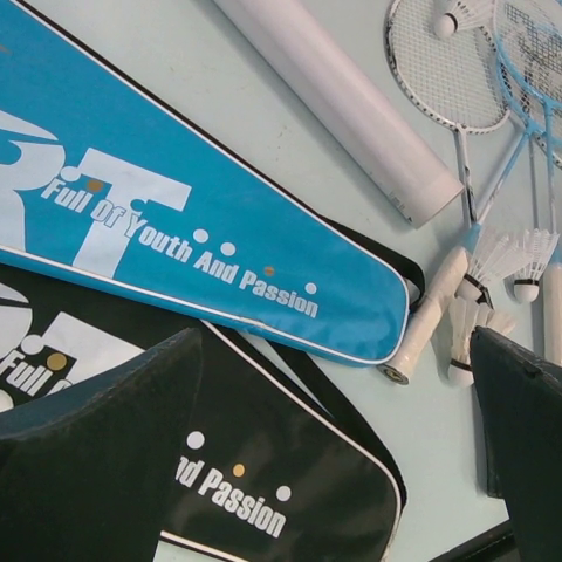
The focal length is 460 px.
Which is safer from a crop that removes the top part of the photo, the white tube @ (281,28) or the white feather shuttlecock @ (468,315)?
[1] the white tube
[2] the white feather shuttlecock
2
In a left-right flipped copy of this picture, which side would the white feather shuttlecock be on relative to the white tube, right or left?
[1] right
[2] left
2
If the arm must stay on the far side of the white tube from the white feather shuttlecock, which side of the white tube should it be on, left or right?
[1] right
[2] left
2
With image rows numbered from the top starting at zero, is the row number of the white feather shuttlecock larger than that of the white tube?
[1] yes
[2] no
1
